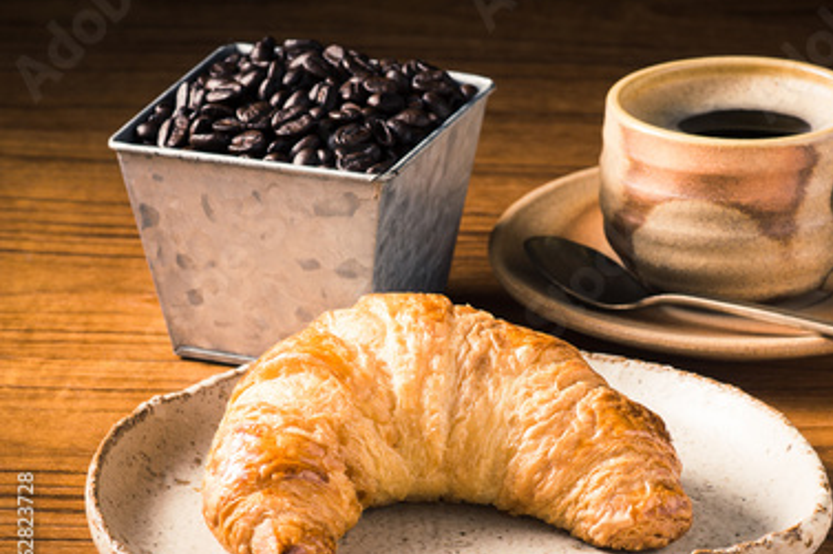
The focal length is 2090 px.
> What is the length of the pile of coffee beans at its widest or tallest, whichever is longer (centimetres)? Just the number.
10.2
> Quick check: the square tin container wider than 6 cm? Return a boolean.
True
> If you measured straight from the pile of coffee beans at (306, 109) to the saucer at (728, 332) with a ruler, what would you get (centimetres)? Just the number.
14.5
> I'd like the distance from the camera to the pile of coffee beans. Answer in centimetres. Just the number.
63.1
